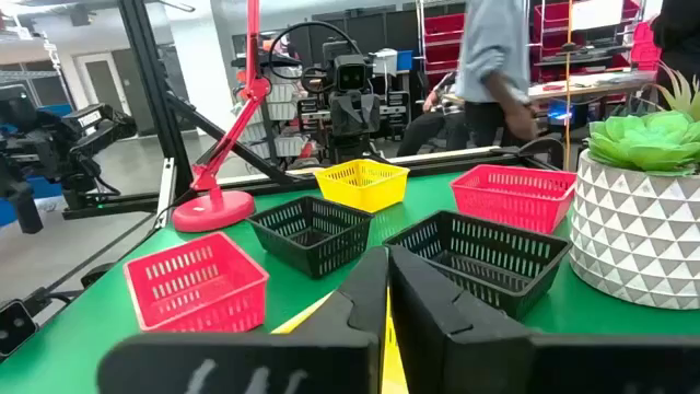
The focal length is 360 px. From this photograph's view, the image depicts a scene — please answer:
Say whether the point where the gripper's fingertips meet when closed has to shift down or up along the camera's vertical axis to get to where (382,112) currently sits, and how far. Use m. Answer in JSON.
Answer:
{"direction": "up", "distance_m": 0.169}

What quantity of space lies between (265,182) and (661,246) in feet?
2.163

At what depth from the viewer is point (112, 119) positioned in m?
0.775

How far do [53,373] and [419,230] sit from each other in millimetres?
385

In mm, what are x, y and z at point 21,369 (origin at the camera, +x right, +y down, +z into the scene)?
(-314, 161, 334)

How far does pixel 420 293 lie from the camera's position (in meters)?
0.073

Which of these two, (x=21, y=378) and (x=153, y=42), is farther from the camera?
(x=153, y=42)

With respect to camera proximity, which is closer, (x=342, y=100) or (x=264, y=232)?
(x=264, y=232)

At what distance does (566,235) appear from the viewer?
45.0 centimetres

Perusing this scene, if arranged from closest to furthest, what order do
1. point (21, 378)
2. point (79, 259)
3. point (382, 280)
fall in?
point (382, 280), point (21, 378), point (79, 259)

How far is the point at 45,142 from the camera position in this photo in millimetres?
677

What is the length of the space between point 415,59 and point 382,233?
13.481 ft

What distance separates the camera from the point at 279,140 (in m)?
2.949

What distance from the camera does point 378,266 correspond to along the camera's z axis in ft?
0.287

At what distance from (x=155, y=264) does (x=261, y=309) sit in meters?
0.148

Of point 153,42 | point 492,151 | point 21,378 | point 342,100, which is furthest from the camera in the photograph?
point 492,151

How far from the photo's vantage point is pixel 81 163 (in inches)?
27.95

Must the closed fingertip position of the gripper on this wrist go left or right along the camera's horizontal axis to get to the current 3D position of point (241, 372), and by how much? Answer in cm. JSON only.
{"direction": "left", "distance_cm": 2.2}

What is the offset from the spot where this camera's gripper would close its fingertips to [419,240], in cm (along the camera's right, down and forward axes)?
(6.7, 2.9, 30.4)

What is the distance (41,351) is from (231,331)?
203 mm

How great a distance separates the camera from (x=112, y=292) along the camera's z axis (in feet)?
1.462

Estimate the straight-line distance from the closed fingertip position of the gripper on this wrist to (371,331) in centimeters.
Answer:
5.2

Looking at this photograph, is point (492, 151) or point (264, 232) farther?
point (492, 151)

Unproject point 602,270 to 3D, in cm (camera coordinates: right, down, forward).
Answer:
(23.6, 6.8, 33.2)

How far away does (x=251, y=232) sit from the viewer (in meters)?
0.571

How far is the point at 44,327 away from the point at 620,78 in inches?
121.09

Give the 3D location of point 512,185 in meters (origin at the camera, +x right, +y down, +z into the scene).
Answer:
(0.254, -0.022, 0.563)
